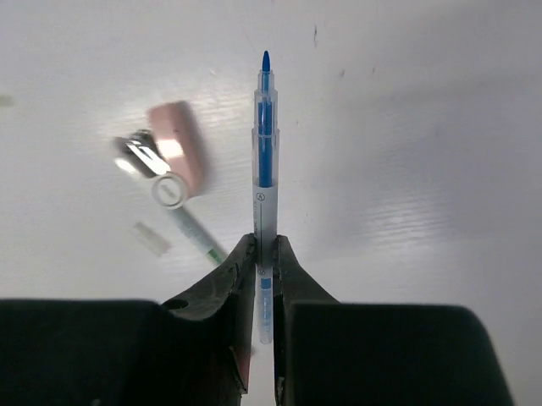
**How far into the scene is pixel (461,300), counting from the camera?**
The camera is 26.0 cm from pixel (461,300).

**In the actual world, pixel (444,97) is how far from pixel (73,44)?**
Around 25.3 cm, point to point.

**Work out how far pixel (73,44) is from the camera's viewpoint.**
I'd estimate 22.7 cm.

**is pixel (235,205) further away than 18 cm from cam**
yes

